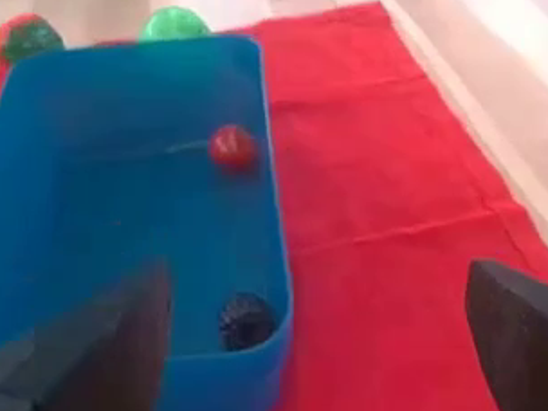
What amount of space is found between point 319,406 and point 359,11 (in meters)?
0.315

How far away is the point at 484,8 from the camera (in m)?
0.442

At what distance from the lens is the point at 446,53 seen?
0.403 metres

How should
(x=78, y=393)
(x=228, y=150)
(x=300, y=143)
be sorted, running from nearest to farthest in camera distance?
(x=78, y=393) → (x=228, y=150) → (x=300, y=143)

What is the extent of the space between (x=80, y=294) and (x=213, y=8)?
0.281m

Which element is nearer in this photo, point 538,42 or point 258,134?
point 258,134

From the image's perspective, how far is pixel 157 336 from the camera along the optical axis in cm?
10.0

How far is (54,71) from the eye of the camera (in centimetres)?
30.2

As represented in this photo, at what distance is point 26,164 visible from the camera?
0.287 metres

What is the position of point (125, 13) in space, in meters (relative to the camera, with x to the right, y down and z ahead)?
(-0.120, -0.155, 0.469)

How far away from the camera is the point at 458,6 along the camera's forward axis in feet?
1.465

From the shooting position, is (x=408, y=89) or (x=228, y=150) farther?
(x=408, y=89)

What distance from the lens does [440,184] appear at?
1.021ft

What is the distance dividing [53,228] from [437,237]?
0.635ft

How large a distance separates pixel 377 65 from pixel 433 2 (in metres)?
0.104

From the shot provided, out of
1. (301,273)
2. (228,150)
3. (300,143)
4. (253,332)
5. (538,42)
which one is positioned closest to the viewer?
(253,332)

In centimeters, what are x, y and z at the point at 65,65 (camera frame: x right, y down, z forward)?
(-10.9, -7.3, 30.2)

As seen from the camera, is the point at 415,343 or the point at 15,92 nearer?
the point at 415,343

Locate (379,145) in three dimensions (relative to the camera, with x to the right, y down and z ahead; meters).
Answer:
(0.060, -0.035, 0.336)

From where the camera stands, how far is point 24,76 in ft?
0.955

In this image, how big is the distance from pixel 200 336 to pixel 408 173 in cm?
14.3

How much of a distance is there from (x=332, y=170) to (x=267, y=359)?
158mm

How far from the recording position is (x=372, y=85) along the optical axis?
14.86 inches
